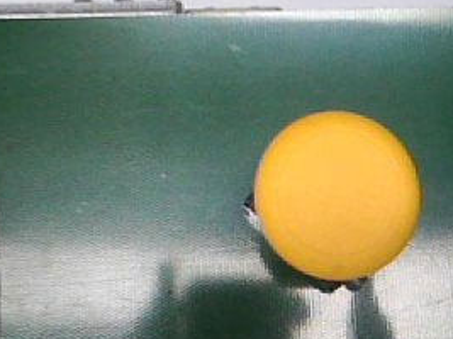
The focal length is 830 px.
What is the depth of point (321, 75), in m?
0.268
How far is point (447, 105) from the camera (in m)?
0.266
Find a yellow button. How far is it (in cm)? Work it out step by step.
Location: (336, 178)
Edge pixels: (337, 111), (337, 280)
Size in pixels = 280 - 111 = 169 px
Actual size ≈ 3.3 cm
Depth = focal length · actual size / size in pixels = 830 · 3.3 / 169 = 16.2 cm
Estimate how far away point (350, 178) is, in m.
0.162
